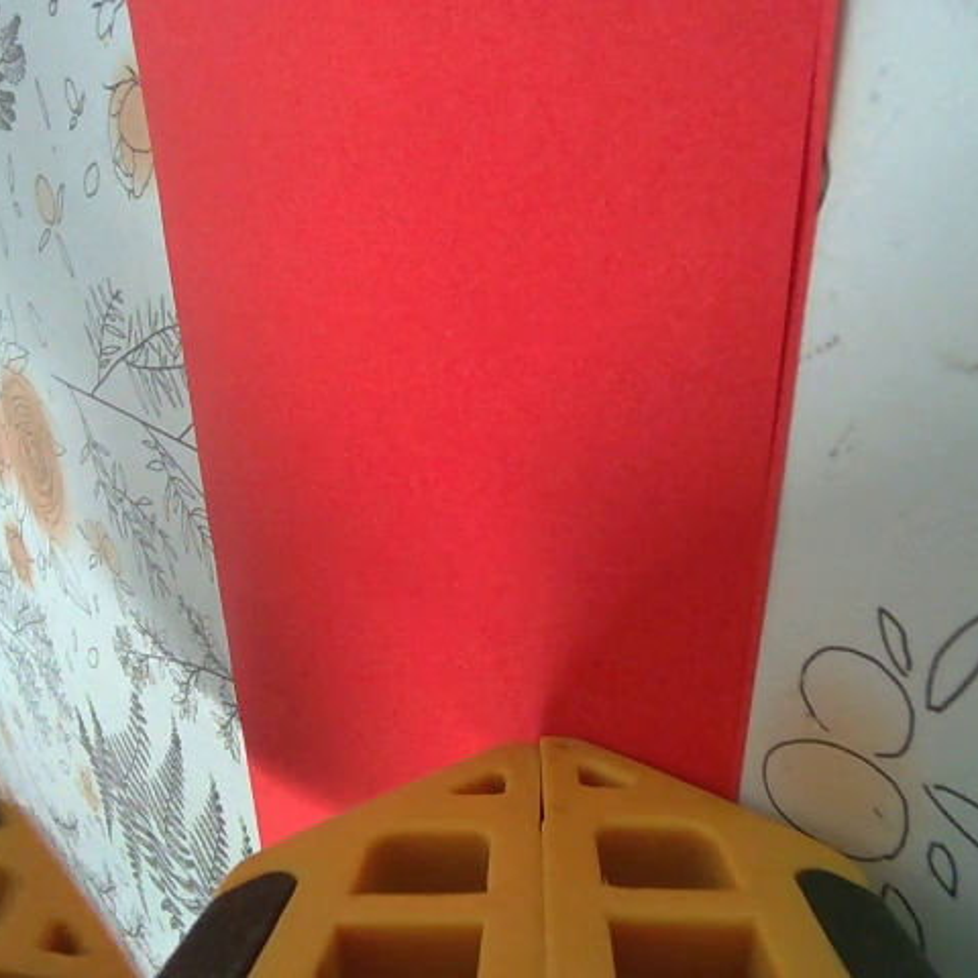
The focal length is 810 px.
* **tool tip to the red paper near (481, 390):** 4.6 cm
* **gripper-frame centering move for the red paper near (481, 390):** 0.7 cm left / 4.4 cm up
